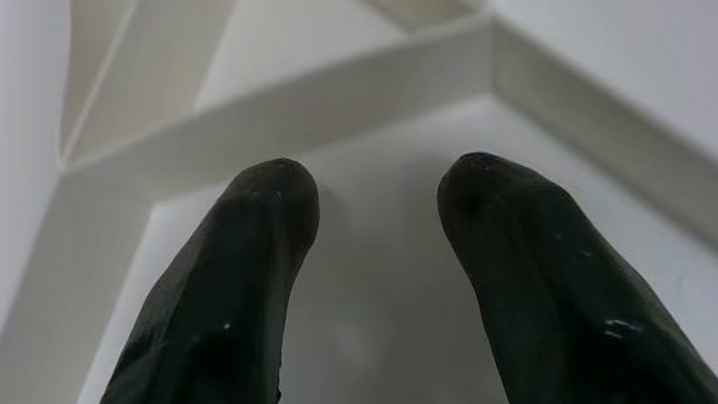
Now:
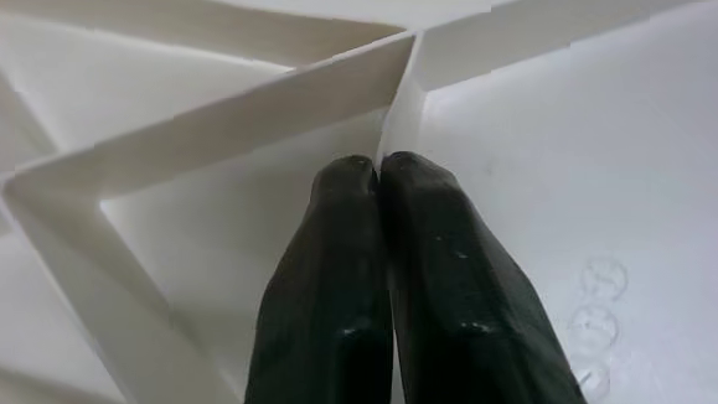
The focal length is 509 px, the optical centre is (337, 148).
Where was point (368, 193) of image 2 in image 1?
on the gripper
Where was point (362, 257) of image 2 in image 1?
on the gripper
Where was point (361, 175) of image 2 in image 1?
on the gripper
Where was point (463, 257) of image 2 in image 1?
on the gripper
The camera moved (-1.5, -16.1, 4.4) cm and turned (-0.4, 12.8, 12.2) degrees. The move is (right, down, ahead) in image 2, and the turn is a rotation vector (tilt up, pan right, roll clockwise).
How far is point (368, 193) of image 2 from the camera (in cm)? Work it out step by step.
In image 1: it moves with the camera, so can't triangulate
Depth by eye ≈ 7.6 cm
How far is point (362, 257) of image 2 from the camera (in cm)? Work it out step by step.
In image 1: it moves with the camera, so can't triangulate
Depth by eye ≈ 6.4 cm
